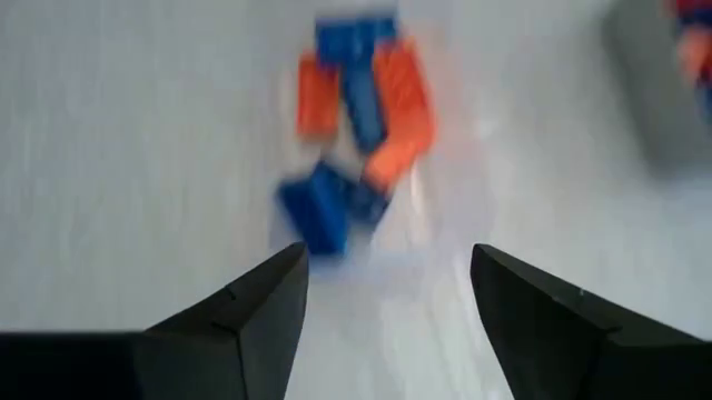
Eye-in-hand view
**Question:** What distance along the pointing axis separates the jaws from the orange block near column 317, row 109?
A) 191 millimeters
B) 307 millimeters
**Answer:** A

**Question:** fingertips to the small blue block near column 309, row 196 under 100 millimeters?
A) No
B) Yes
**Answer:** A

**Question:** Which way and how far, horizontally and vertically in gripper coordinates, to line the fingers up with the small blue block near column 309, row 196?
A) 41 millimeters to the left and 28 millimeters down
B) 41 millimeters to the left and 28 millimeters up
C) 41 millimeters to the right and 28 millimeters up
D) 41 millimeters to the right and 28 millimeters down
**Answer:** A

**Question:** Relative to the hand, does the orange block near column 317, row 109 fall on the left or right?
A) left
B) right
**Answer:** A

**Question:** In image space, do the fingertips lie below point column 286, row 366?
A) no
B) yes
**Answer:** A

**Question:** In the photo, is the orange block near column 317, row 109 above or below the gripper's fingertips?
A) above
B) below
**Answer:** A

